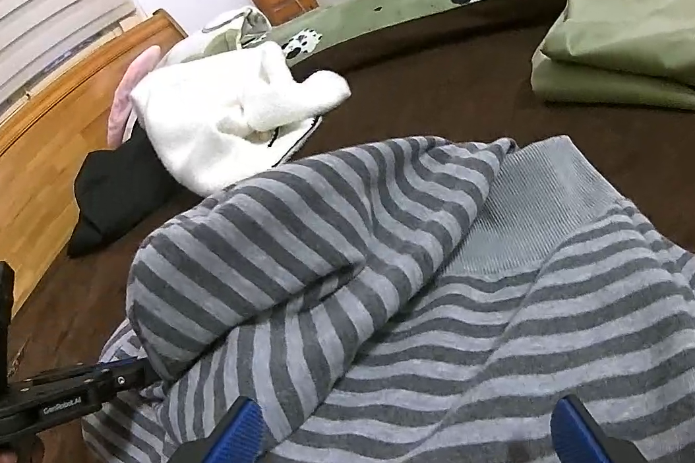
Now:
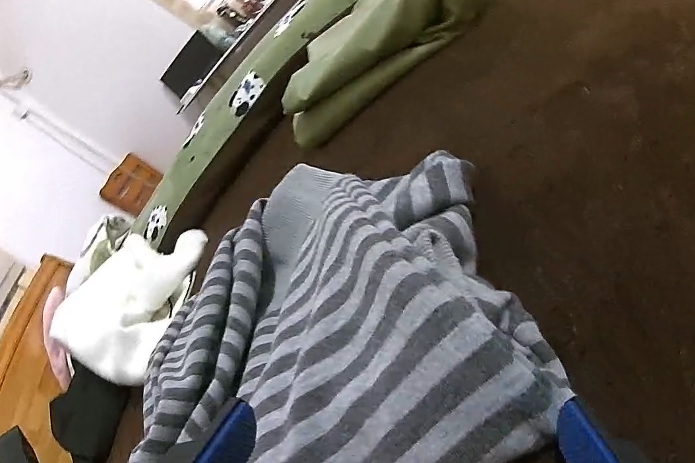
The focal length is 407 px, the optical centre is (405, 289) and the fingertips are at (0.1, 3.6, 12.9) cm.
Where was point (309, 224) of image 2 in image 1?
[557, 214]
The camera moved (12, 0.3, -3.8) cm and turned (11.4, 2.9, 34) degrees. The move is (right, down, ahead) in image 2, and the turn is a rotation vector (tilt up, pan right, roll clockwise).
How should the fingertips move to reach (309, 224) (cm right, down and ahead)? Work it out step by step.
In image 1: (557, 214)
Lens distortion: small
Corrected for the turn = (557, 214) rotated by (-11.4, -2.9, -34) degrees = (489, 229)
Shift in x = 489 - 309 = 180 px
Pixels from centre = 489 - 405 = 84 px
Depth = (focal length · move right - pixels from centre · move ahead) / shift = (407 · 12 - 84 · (-3.8)) / 180 = (4884 - (-319.2)) / 180 = 5203.2 / 180 = 28.9 cm
Right of the camera ≈ -7.0 cm
Down from the camera ≈ -4.7 cm
From the fingertips = (right, down, depth) - fingertips = (-7.0, -4.7, 28.9) - (0.1, 3.6, 12.9) = (-7.1, -8.3, 16.0) cm
Is that point where the fingertips would close? no
